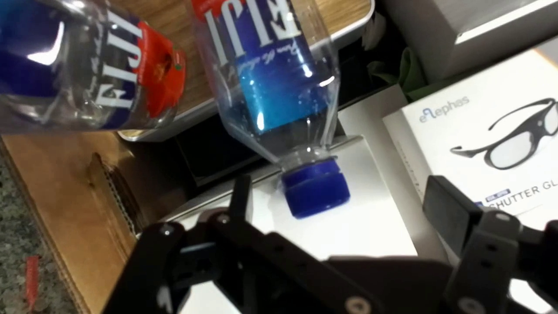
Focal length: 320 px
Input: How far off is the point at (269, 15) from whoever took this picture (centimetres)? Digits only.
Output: 14.2
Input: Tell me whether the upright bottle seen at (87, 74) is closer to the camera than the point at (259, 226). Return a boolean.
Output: True
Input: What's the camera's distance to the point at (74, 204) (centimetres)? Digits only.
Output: 16.3
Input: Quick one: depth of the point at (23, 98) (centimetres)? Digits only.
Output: 10.4
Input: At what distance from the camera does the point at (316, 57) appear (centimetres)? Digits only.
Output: 14.7
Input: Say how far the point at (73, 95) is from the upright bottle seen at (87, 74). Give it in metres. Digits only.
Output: 0.009
